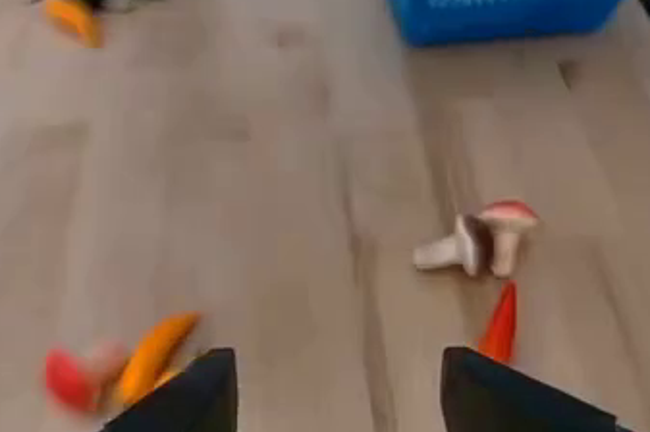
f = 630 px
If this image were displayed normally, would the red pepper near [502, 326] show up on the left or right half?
right
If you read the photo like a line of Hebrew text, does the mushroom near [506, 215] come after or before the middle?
before
